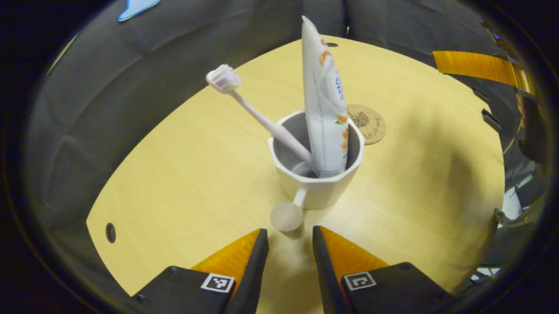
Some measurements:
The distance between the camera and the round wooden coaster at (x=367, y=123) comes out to 0.274m.
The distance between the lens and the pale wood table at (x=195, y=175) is 0.260m.
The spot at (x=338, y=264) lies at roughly 0.081m from the camera.
